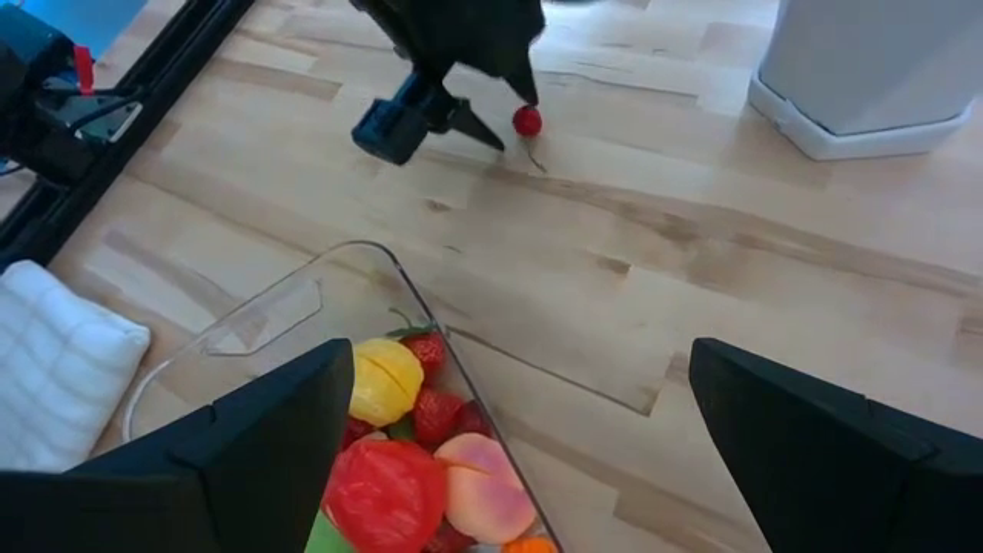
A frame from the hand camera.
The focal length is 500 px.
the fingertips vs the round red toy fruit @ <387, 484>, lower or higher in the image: Higher.
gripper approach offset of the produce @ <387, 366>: 14.7 cm.
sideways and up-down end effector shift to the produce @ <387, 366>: Left 6.8 cm and down 9.1 cm.
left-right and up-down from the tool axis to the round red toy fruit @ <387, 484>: Left 5.9 cm and down 12.2 cm.
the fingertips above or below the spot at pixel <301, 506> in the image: Above.
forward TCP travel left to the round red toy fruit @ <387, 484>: 9.1 cm.
